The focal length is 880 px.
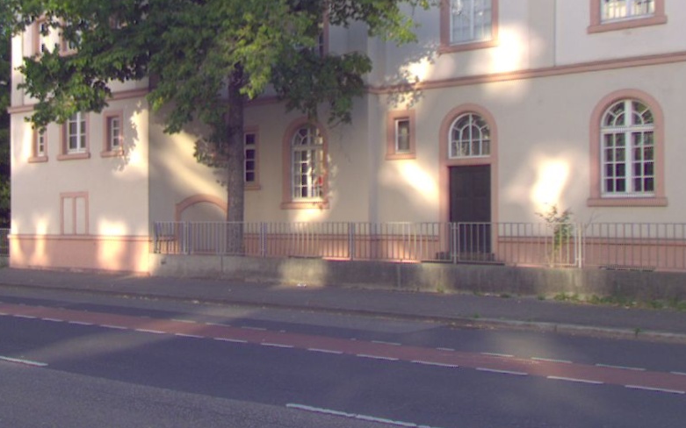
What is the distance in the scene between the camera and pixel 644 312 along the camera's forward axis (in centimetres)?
1508

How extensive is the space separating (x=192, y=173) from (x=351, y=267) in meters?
6.61

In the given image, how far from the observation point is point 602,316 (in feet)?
48.8

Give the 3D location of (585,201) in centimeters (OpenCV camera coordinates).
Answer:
(521, -28, 2089)

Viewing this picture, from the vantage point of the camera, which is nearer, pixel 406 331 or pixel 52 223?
pixel 406 331

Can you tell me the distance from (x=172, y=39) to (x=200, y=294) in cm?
536

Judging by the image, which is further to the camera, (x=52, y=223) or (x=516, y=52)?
(x=52, y=223)

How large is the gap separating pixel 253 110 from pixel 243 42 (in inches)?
316

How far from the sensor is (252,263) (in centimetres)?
2041

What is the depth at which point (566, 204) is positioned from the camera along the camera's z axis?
2110cm

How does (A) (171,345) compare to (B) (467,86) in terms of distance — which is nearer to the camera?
(A) (171,345)

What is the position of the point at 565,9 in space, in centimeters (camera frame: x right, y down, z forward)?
(490, -453, 2122)

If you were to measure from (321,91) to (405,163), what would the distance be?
3.50 meters

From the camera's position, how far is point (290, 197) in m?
24.5

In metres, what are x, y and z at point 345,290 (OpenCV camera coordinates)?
(0.01, 1.57, 18.77)

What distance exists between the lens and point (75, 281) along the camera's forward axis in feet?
71.6

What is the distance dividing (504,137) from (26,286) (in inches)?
472

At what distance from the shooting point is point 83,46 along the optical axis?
66.8 ft

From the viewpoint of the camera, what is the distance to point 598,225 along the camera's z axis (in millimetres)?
20730

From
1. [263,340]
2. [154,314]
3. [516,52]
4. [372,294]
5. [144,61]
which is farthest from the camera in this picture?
[516,52]

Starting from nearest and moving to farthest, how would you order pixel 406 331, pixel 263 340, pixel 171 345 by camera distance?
pixel 171 345 → pixel 263 340 → pixel 406 331

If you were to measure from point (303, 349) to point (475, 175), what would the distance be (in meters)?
12.4

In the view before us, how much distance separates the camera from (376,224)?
23.5m
